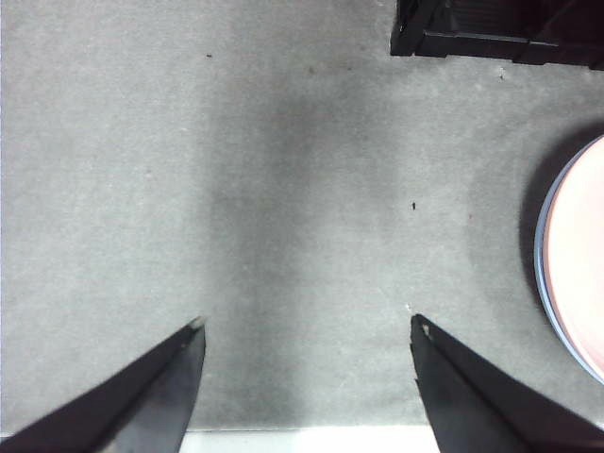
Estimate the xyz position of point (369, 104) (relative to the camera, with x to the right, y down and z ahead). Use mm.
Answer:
(45, -91, 318)

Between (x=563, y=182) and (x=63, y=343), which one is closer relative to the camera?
(x=63, y=343)

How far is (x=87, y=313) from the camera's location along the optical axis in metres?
0.28

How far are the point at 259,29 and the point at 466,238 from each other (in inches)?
8.51

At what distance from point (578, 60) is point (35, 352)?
0.44 meters

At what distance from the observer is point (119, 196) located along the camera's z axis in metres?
0.29

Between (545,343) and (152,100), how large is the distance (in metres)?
0.33

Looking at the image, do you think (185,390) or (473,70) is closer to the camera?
(185,390)

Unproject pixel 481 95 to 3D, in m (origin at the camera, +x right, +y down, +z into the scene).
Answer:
(0.131, -0.100, 0.328)

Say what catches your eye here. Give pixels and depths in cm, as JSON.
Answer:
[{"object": "pink plate", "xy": [585, 265], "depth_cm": 31.3}]

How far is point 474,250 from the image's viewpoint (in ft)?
1.03

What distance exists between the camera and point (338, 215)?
0.31 meters

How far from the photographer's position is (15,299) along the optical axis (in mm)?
282

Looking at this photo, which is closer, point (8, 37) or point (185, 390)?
point (185, 390)

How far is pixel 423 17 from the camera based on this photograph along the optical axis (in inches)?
10.89

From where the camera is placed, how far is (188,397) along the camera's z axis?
108 millimetres

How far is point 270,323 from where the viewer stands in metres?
0.30

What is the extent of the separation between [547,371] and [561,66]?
233 mm
